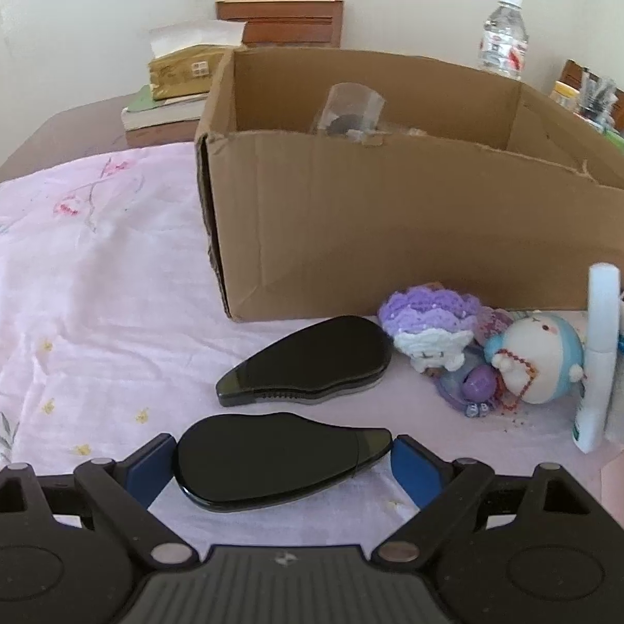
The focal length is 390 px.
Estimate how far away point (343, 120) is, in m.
0.23
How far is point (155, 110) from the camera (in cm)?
38.5
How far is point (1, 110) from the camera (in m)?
0.93
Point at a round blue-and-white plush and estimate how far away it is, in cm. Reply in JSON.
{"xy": [538, 363], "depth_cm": 14.8}
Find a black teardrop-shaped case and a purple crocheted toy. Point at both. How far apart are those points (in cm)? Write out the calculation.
Black teardrop-shaped case: pixel (285, 466), depth ≈ 14.0 cm
Purple crocheted toy: pixel (432, 324), depth ≈ 16.4 cm
Offset in the image plane ≈ 8.6 cm
Depth offset = 16.4 - 14.0 = 2.4 cm
Distance = √(offset in the image plane² + depth offset²) = √(8.6² + 2.4²) = 8.9 cm
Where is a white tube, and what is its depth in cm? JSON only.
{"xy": [600, 358], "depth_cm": 13.5}
